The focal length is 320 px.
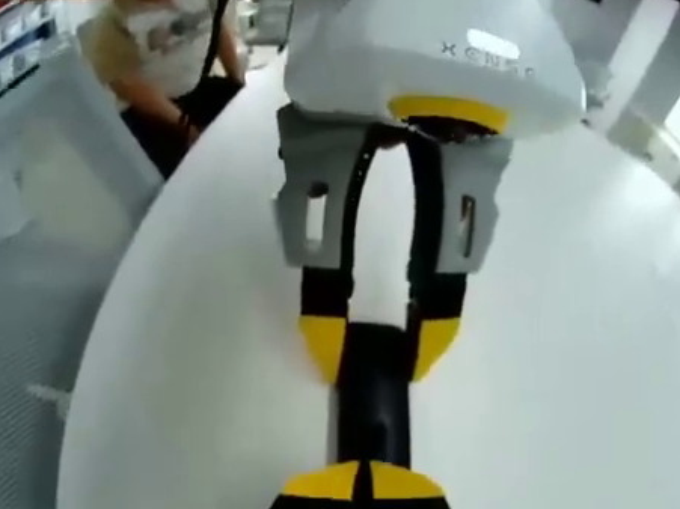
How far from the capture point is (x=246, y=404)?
0.154 m

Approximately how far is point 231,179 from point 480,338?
231mm

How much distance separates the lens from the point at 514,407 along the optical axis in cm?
16.5

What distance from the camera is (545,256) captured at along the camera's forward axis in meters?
0.250

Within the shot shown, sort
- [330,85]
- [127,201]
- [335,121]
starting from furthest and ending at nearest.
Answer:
[127,201] → [335,121] → [330,85]

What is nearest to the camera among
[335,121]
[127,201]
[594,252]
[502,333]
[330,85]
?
[330,85]

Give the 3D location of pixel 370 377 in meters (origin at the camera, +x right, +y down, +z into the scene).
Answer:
(0.016, 0.065, 0.159)

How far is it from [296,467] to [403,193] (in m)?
0.223

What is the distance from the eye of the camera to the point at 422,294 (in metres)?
0.139

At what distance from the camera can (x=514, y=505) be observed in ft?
0.412

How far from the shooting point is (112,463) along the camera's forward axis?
11.9 centimetres

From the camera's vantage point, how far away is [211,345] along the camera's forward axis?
6.77 inches

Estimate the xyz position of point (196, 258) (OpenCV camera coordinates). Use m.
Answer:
(-0.100, 0.000, 0.208)

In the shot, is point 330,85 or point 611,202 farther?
point 611,202

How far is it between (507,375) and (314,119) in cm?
18.8

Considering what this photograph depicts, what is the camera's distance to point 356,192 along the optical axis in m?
0.127

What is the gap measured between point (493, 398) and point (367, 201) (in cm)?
17.6

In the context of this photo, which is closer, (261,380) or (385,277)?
(261,380)

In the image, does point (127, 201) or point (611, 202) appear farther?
point (611, 202)

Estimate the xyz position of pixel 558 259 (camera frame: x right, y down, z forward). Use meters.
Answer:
(0.205, -0.003, 0.251)

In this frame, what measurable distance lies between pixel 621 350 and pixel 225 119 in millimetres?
469

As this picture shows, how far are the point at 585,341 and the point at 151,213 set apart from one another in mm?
375

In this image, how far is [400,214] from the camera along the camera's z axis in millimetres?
252
